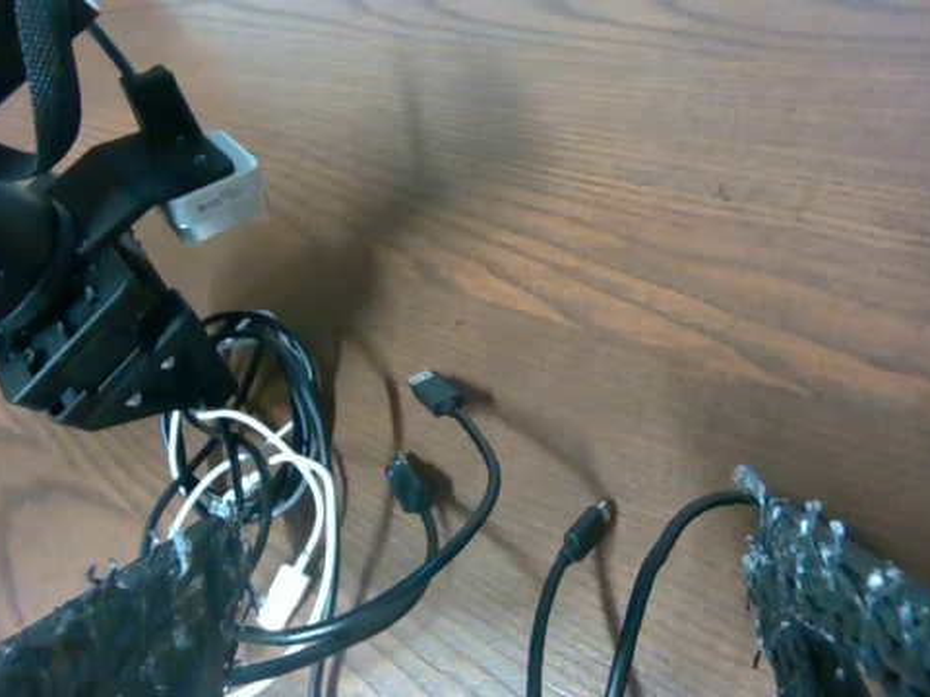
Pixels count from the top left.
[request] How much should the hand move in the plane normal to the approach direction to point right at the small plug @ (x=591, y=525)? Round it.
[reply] 4 cm right, 9 cm down
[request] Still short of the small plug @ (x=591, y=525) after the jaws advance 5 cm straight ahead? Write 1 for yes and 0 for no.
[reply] 1
